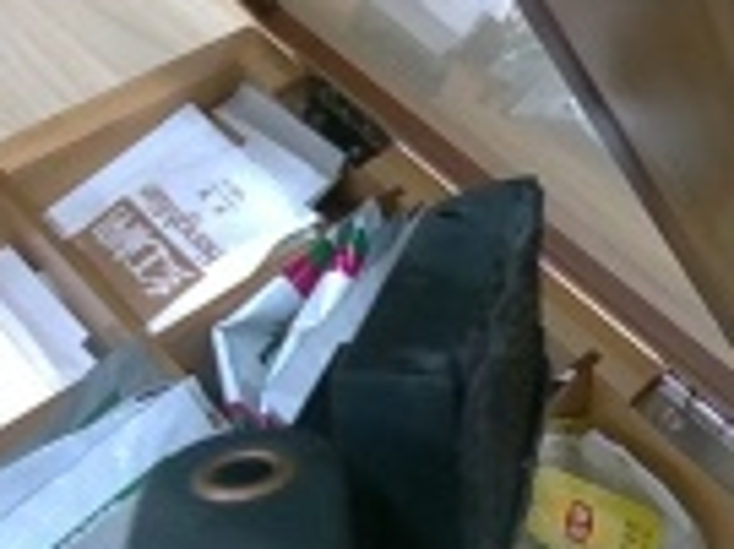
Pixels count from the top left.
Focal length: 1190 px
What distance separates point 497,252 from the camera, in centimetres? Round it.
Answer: 9 cm.
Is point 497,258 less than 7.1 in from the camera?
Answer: Yes.
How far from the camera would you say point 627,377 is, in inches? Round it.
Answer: 10 in.
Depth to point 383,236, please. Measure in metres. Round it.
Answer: 0.29 m.
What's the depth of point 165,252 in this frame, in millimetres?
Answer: 310 mm.
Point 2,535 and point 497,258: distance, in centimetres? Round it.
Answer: 18 cm.
